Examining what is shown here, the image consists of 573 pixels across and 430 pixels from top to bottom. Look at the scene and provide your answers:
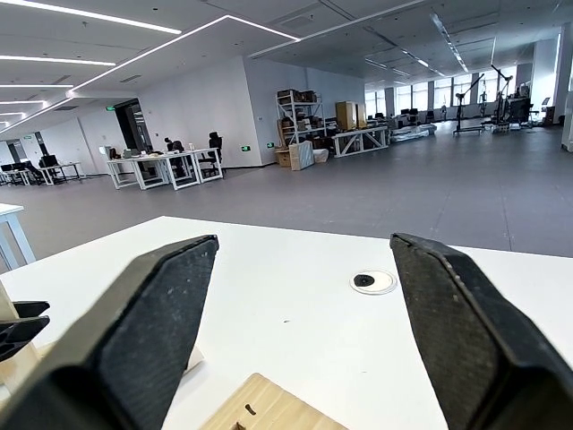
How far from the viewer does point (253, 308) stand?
1.118 feet

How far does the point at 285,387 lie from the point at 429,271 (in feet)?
0.674

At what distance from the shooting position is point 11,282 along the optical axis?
535mm

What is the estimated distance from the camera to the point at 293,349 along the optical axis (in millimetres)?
270

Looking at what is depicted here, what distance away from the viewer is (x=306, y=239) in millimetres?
516

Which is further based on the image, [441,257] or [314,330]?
[314,330]

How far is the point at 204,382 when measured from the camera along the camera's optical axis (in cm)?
24.9

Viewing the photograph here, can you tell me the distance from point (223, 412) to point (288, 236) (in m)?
0.373

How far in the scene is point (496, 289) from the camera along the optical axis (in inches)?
2.37

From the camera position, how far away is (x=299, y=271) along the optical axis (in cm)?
40.7

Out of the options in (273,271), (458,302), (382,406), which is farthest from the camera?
(273,271)

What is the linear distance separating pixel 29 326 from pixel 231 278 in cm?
24.0

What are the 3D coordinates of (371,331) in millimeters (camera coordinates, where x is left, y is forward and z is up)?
(-74, 276, -105)

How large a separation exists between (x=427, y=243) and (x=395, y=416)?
17.6cm

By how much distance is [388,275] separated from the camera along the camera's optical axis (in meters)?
0.366

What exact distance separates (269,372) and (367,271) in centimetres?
19.3

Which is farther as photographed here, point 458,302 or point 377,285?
point 377,285

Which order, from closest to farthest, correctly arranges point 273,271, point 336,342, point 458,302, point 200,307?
point 458,302 < point 200,307 < point 336,342 < point 273,271

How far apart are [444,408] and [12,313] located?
0.288 metres

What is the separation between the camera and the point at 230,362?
266 mm

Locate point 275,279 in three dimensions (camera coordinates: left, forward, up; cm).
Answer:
(3.2, 39.5, -7.6)

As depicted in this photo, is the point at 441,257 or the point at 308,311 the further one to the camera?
the point at 308,311

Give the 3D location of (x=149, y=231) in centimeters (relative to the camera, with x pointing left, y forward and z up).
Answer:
(39.0, 71.4, -1.0)
